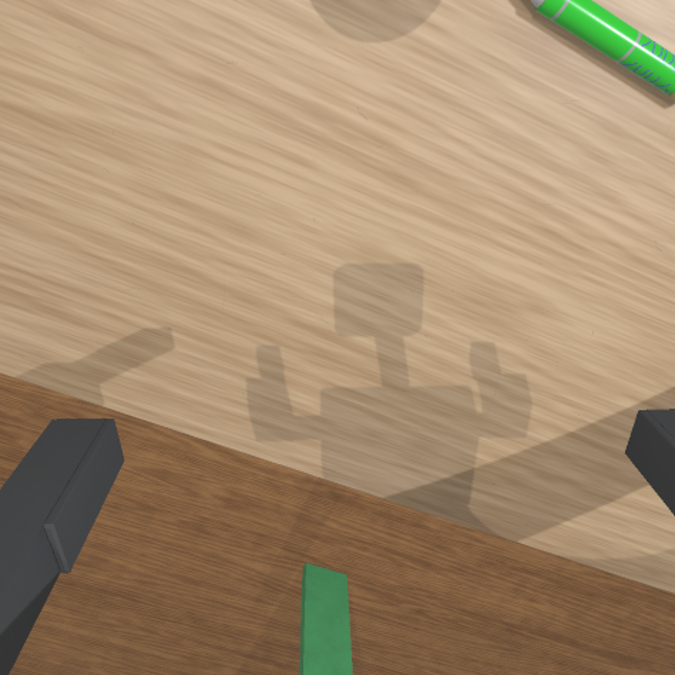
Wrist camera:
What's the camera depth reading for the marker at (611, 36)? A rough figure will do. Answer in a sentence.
The marker at (611, 36) appears at a camera distance of 233 millimetres.
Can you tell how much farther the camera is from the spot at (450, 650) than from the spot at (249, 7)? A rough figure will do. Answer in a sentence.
Taking the spot at (249, 7) as the reference, the spot at (450, 650) is farther away by 1577 millimetres.
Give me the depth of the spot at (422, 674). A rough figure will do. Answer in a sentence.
The range from the camera to the spot at (422, 674) is 1863 millimetres.
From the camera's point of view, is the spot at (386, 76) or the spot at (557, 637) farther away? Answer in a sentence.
When the spot at (557, 637) and the spot at (386, 76) are compared by camera distance, the farther is the spot at (557, 637).
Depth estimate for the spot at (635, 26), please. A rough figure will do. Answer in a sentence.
The spot at (635, 26) is at a depth of 244 millimetres.
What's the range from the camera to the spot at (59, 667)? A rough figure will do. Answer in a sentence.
The estimated depth of the spot at (59, 667) from the camera is 1802 millimetres.
